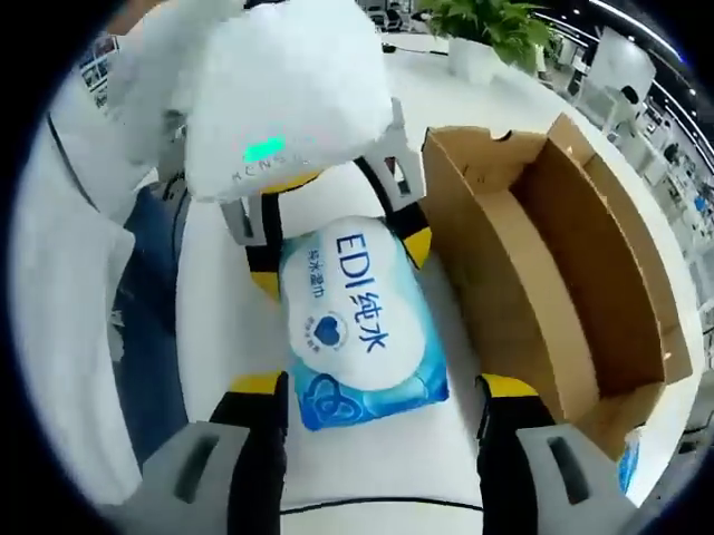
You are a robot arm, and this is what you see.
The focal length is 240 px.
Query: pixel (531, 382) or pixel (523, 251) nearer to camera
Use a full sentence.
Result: Of pixel (531, 382) and pixel (523, 251), the lower depth value goes to pixel (531, 382).
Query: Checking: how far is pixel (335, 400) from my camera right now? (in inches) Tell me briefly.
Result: Looking through the camera, pixel (335, 400) is about 4.6 in away.
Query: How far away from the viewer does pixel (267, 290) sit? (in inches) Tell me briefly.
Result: The distance from the camera to pixel (267, 290) is 6.8 in.
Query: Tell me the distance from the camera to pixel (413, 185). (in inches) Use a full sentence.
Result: The distance from the camera to pixel (413, 185) comes out to 5.5 in.
